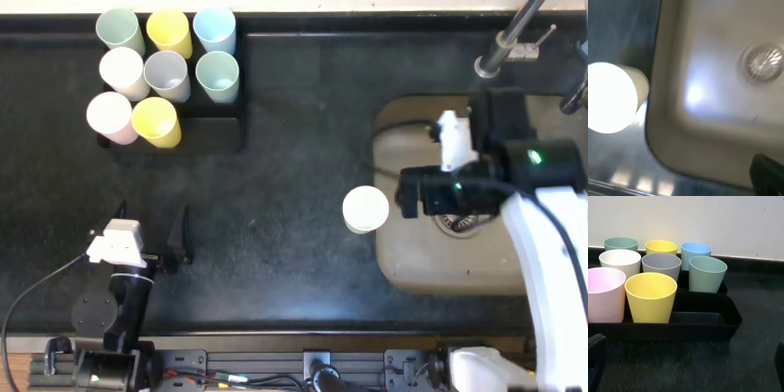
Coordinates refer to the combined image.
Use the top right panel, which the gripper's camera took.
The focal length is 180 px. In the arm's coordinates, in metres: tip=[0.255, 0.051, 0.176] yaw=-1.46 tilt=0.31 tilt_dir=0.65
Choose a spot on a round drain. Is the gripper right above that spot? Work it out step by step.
Round drain: pixel (763, 59)
Where the gripper would land: (687, 97)
Gap right in the picture ≈ 0.099 m
Gap up in the picture ≈ 0.057 m
Picture right, in the arm's axes = (cos(yaw), sin(yaw)) = (cos(-1.46), sin(-1.46)) = (0.111, -0.994)
Picture up, in the arm's axes = (-sin(yaw), cos(yaw)) = (0.994, 0.111)
Move = gap right * picture right + gap up * picture up = 0.099 * (0.111, -0.994) + 0.057 * (0.994, 0.111) = (0.068, -0.092) m
Target = tip + move = (0.255, 0.051) + (0.068, -0.092) = (0.323, -0.041) m
Length of the move = sqrt(0.068^2 + (-0.092)^2) = 0.114 m
Lined up (within 0.02 m)? 0.114 >= 0.02, so no
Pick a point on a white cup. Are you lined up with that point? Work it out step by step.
White cup: pixel (604, 97)
Where the gripper would land: (687, 97)
Gap right in the picture ≈ -0.084 m
Gap up in the picture ≈ 0.013 m
Picture right, in the arm's axes = (cos(yaw), sin(yaw)) = (cos(-1.46), sin(-1.46)) = (0.111, -0.994)
Picture up, in the arm's axes = (-sin(yaw), cos(yaw)) = (0.994, 0.111)
Move = gap right * picture right + gap up * picture up = -0.084 * (0.111, -0.994) + 0.013 * (0.994, 0.111) = (0.004, 0.085) m
Target = tip + move = (0.255, 0.051) + (0.004, 0.085) = (0.259, 0.136) m
Length of the move = sqrt(0.004^2 + 0.085^2) = 0.085 m
Lined up (within 0.02 m)? 0.085 >= 0.02, so no
